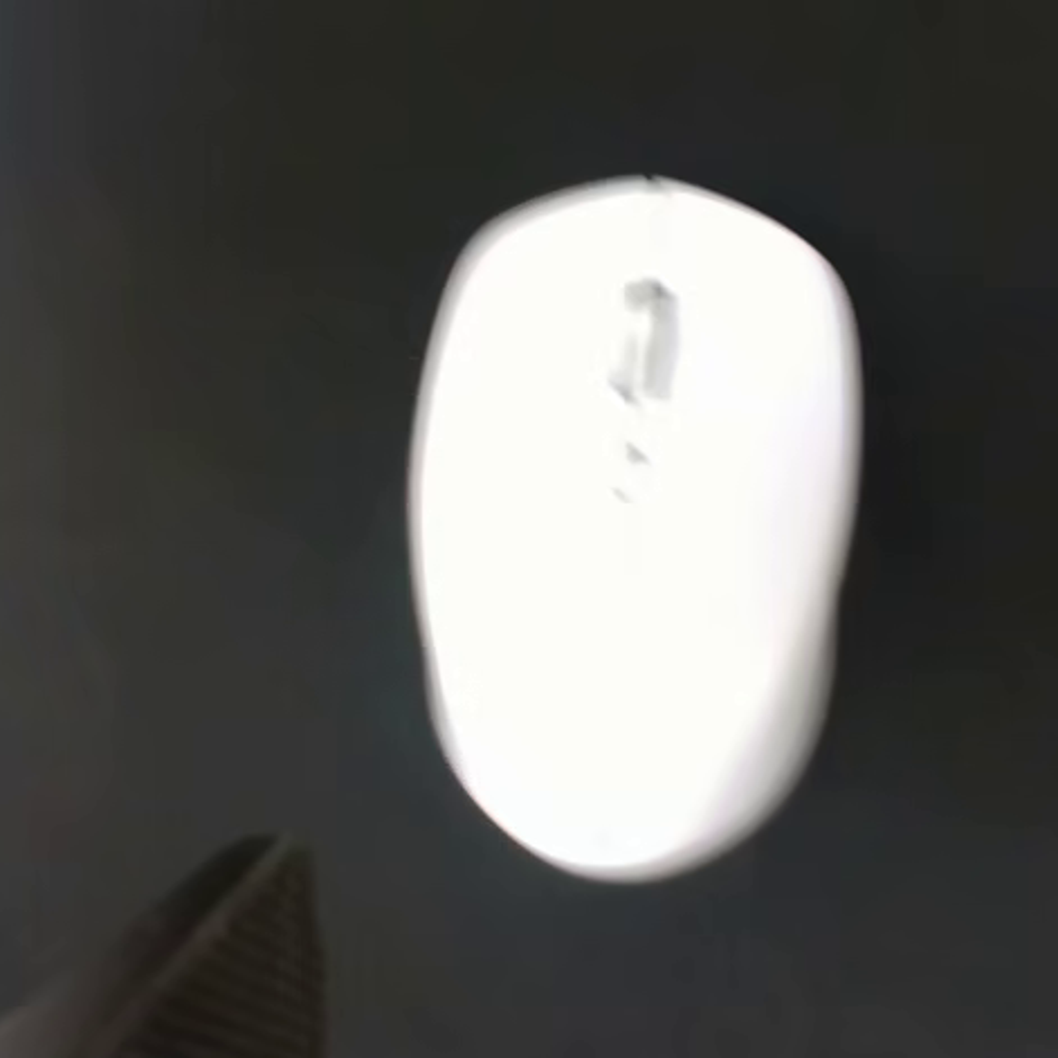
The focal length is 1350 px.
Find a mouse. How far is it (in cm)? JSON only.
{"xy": [634, 470], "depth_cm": 20.4}
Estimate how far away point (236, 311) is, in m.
0.21
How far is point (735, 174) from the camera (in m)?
0.21
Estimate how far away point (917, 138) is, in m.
0.20
